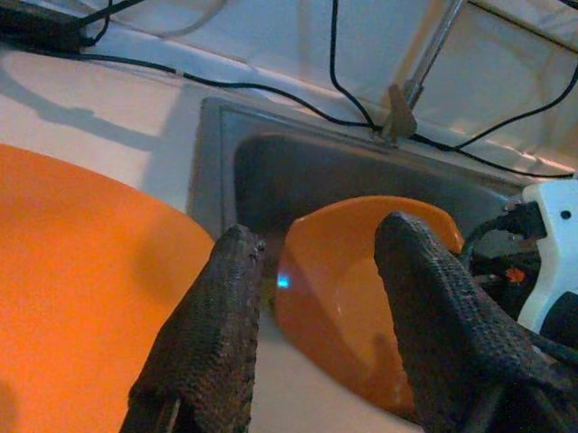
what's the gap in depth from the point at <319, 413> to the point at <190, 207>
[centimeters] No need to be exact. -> 9 cm.
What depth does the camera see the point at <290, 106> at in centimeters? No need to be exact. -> 51 cm.
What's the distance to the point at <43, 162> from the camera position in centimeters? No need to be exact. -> 18 cm.
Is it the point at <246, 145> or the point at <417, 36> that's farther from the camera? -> The point at <417, 36>.
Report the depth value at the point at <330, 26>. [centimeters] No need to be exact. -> 46 cm.
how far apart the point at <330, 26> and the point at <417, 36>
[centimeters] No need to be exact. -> 12 cm.
